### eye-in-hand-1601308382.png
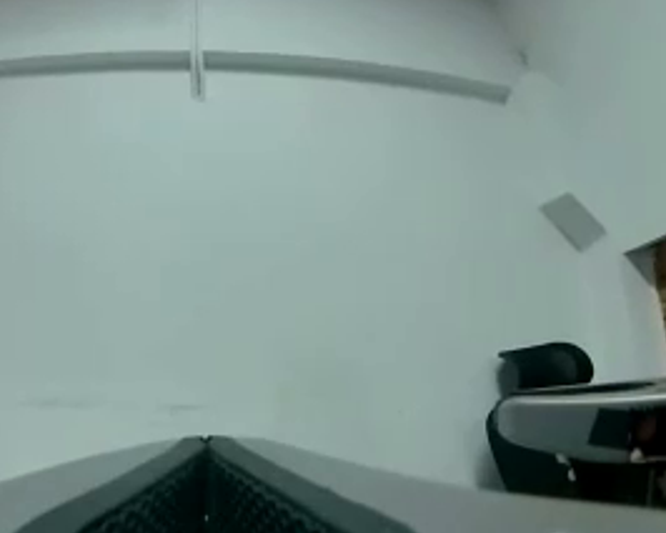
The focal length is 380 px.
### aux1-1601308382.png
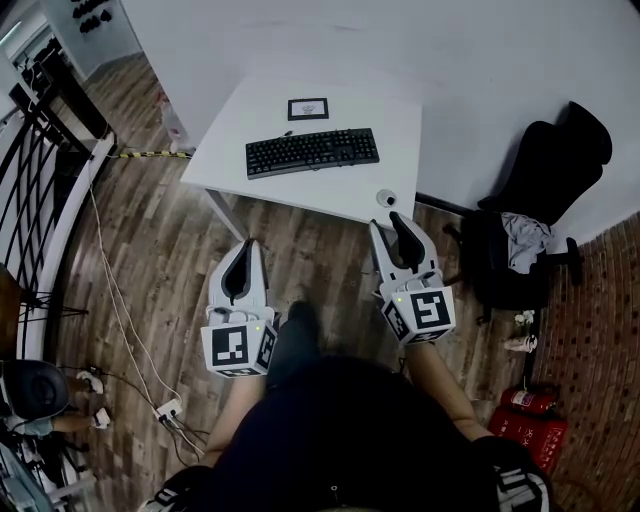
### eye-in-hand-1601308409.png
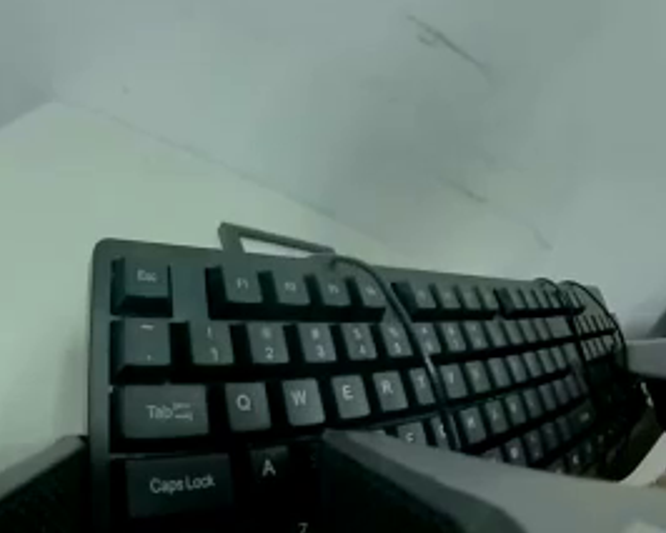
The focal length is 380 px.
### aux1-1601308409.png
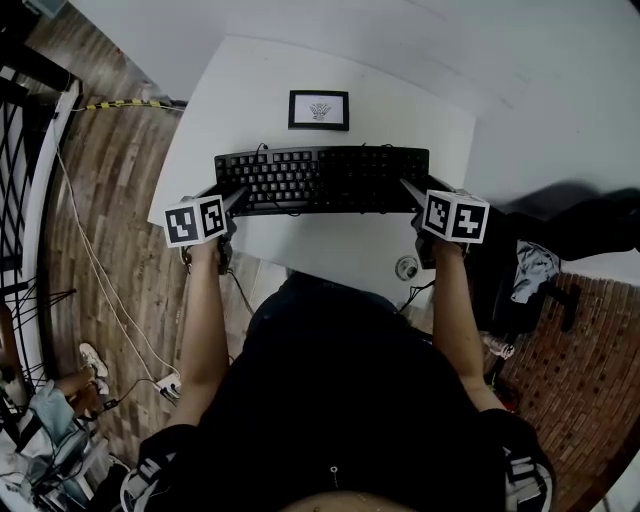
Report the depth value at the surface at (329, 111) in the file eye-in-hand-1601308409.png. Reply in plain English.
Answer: By my estimate, the surface at (329, 111) in the file eye-in-hand-1601308409.png is 49.1cm from the camera.
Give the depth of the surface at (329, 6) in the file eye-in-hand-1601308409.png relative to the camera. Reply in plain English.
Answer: The range from the camera to the surface at (329, 6) in the file eye-in-hand-1601308409.png is 41.4cm.
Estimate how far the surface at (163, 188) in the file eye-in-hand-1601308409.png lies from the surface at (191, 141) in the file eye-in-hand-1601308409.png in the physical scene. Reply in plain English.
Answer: The segment joining the surface at (191, 141) in the file eye-in-hand-1601308409.png and the surface at (163, 188) in the file eye-in-hand-1601308409.png has a length of 12.5cm.
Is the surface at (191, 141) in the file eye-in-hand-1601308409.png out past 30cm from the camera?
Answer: Yep
